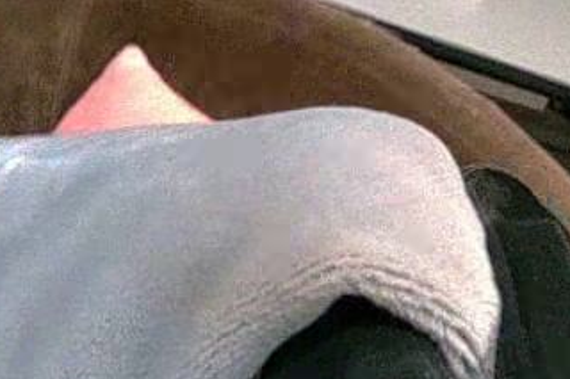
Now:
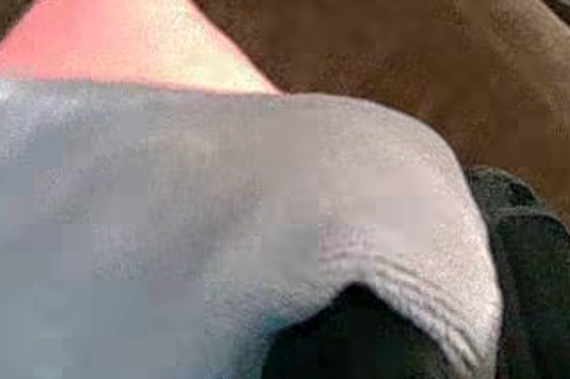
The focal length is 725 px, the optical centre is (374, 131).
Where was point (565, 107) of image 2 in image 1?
[465, 134]
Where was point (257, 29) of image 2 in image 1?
[231, 114]
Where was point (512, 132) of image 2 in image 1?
hidden
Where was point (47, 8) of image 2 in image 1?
[76, 115]
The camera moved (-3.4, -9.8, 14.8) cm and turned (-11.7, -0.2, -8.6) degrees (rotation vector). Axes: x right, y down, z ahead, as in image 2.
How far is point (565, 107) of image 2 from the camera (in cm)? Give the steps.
Same point in image 1: (465, 134)
Lens distortion: small
Without the rotation = (465, 134) rotated by (11.7, 0.2, 8.6) degrees = (479, -1)
Disparity in y = -1 - 107 = -108 px
Pixels from centre = -1 - 131 = -132 px
Depth = (focal length * move down - pixels from centre * move ahead) / disparity = (725 * (-9.8) - (-132) * 14.8) / (-108) = (-7105 - (-1953.6)) / (-108) = -5151.4 / (-108) = 47.7 cm
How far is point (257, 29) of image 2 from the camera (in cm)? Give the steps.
Same point in image 1: (231, 114)
Lens distortion: small
Without the rotation = (231, 114) rotated by (11.7, 0.2, 8.6) degrees = (245, -58)
Disparity in y = -58 - 29 = -87 px
Pixels from centre = -58 - 131 = -189 px
Depth = (focal length * move down - pixels from centre * move ahead) / disparity = (725 * (-9.8) - (-189) * 14.8) / (-87) = (-7105 - (-2797.2)) / (-87) = -4307.8 / (-87) = 49.5 cm
